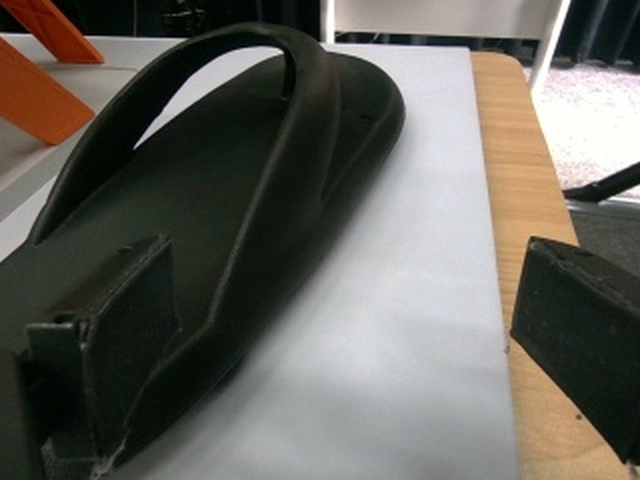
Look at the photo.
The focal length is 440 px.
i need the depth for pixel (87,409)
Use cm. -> 6.3 cm.
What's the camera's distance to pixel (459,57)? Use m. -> 0.341 m.
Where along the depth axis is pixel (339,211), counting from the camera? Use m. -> 0.169 m.
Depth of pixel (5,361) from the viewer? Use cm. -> 5.9 cm.
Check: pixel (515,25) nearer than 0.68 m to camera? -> No.
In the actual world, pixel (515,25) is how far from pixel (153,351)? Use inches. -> 63.9 in.
